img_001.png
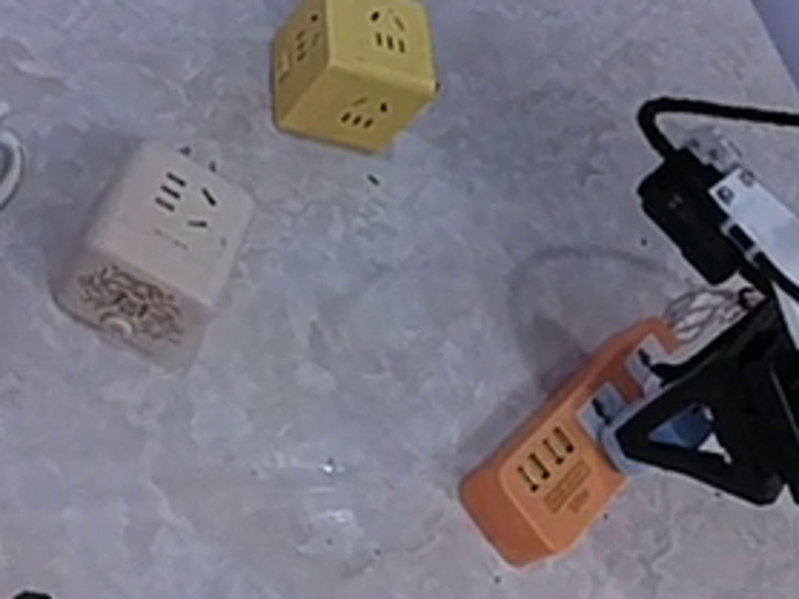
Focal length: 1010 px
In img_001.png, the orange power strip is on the right.
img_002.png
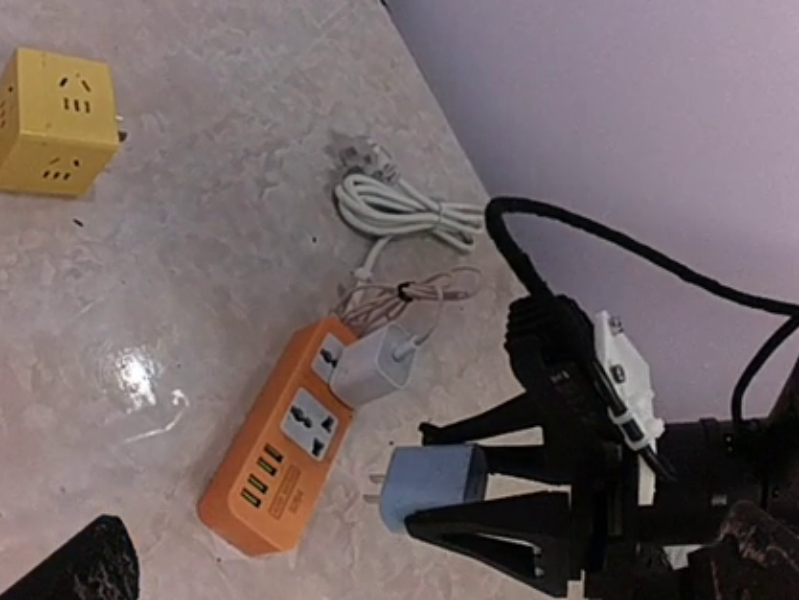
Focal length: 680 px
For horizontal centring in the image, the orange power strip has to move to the right.
